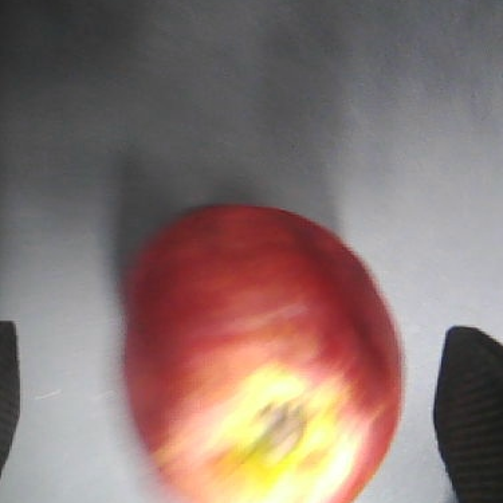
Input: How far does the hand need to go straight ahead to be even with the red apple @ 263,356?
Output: 1.4 centimetres
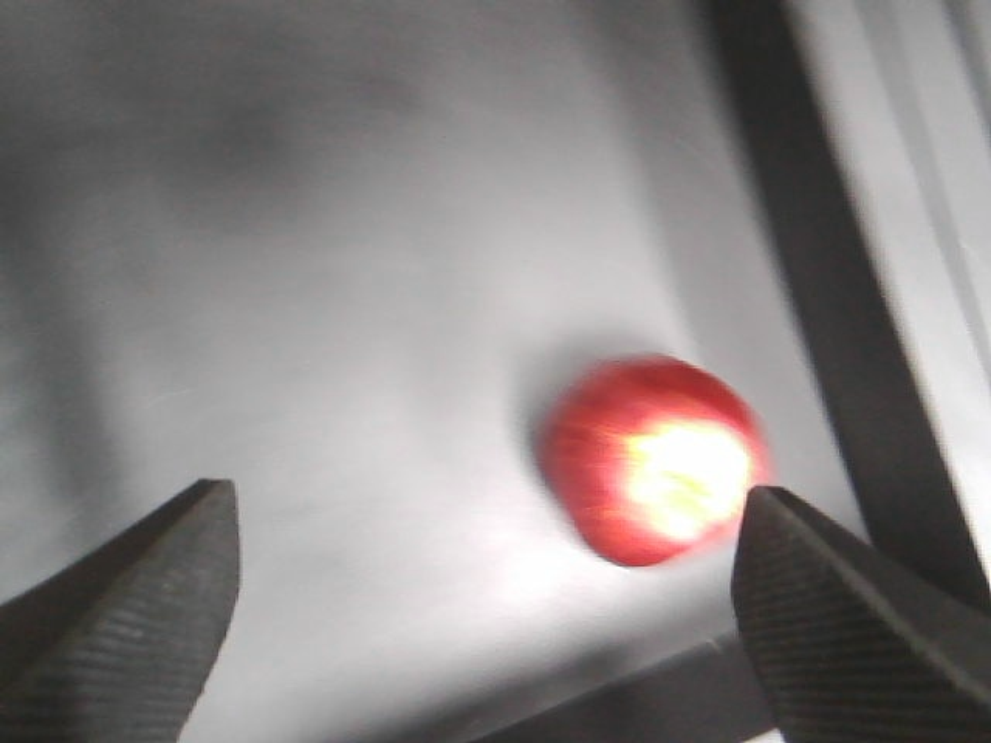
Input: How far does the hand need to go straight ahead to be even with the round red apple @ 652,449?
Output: 10.9 centimetres
